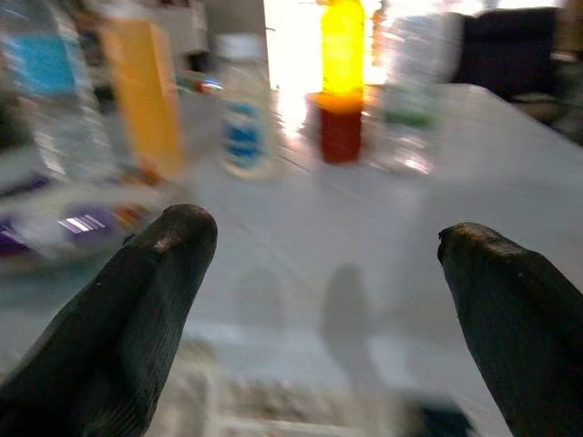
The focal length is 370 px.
1. Checking: how far is the surface at (55, 130) from my camera right now?
Roughly 391 millimeters.
2. Checking: how far is the surface at (55, 80) from my camera right now?
Roughly 372 millimeters.
3. Checking: how far is the surface at (421, 163) from my camera right now?
Roughly 372 millimeters.
4. Checking: how far is the surface at (275, 154) from my camera right now?
Roughly 383 millimeters.
5. Checking: how far is the surface at (69, 167) from my camera right now?
Roughly 413 millimeters.
6. Checking: how far is the surface at (155, 392) from my camera right now?
Roughly 71 millimeters.
7. How far do you reckon the surface at (275, 154) is from the surface at (69, 167)?
Roughly 236 millimeters.
